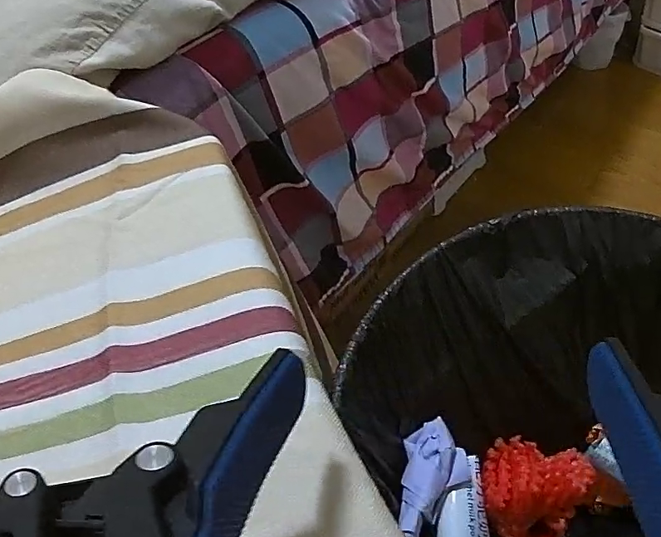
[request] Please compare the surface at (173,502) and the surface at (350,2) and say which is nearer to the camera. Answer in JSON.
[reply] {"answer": "surface at (173,502)"}
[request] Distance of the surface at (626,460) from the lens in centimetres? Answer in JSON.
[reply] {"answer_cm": 8.5}
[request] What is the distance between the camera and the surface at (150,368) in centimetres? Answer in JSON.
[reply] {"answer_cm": 16.8}
